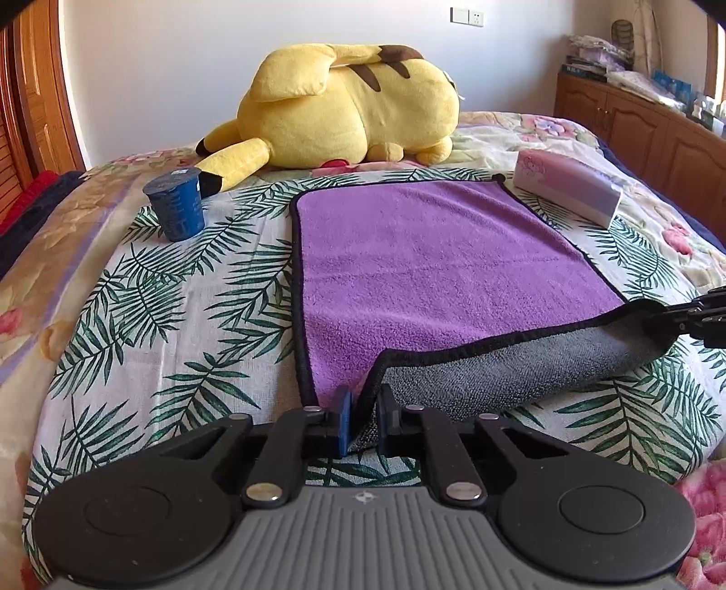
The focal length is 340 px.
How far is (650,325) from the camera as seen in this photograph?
186mm

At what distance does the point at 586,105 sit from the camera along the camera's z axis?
3.761 ft

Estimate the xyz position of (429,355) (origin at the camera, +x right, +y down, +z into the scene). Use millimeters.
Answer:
(35, 22, 186)

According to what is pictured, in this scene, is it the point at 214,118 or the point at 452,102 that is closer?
the point at 452,102

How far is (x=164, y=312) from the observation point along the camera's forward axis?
236 mm

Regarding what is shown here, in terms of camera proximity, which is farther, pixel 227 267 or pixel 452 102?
pixel 452 102

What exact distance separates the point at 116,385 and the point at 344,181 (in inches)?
13.66

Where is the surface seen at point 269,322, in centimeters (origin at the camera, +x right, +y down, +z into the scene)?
(-6.6, 0.5, 22.4)

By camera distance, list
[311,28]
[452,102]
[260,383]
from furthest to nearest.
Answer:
[311,28]
[452,102]
[260,383]

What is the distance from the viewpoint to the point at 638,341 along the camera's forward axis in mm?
190

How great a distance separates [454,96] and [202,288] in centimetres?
51.1

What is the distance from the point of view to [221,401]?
17.4 cm

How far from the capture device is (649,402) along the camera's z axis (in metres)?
0.166

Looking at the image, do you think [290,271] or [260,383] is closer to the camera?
[260,383]

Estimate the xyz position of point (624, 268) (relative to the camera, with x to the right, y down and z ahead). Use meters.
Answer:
(0.279, -0.050, 0.285)

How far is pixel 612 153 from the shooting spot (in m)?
0.703

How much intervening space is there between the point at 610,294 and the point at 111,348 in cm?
42.3

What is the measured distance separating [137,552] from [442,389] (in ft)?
0.501

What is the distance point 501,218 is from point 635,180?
24.12 inches

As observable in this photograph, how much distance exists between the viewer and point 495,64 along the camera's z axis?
1217 mm

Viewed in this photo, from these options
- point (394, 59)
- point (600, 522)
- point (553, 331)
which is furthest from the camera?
point (394, 59)

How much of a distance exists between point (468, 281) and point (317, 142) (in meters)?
0.341

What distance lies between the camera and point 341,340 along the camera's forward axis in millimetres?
202
